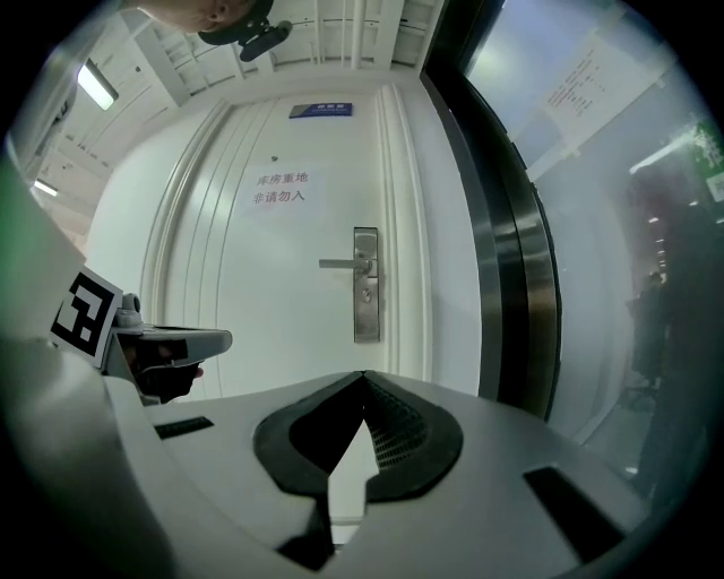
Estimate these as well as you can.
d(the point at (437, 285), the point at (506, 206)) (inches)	15
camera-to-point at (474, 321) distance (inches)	18
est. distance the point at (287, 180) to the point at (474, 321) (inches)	30
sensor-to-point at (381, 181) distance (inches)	20
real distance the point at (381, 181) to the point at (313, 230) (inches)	11
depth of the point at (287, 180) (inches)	20
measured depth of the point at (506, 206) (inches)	17
